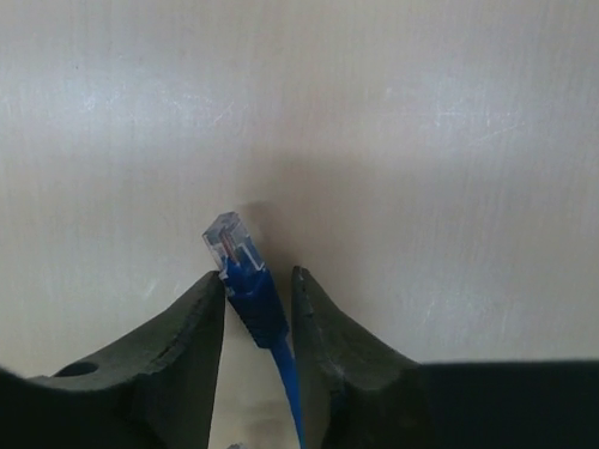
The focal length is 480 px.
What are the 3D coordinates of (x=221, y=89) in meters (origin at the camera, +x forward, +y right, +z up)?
(0.130, -0.022, 0.038)

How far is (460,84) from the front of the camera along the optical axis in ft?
0.424

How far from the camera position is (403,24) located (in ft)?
0.411

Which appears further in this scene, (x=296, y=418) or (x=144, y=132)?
(x=296, y=418)

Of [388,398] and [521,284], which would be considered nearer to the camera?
[388,398]

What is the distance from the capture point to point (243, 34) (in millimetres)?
126

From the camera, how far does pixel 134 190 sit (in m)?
0.139

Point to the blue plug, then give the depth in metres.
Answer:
(228, 240), 0.128 metres

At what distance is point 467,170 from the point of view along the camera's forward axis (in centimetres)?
13.6

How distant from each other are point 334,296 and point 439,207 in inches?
1.60

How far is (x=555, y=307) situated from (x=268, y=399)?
0.309ft

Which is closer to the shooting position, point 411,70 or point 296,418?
point 411,70

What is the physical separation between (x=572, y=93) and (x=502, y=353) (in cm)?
7.9

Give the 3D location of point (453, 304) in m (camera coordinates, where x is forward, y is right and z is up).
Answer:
(0.147, 0.047, -0.024)

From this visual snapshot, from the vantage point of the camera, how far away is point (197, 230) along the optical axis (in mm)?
142

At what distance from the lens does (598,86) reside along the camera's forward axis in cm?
12.9

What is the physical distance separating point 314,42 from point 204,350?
84 mm

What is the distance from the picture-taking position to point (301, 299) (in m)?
0.116
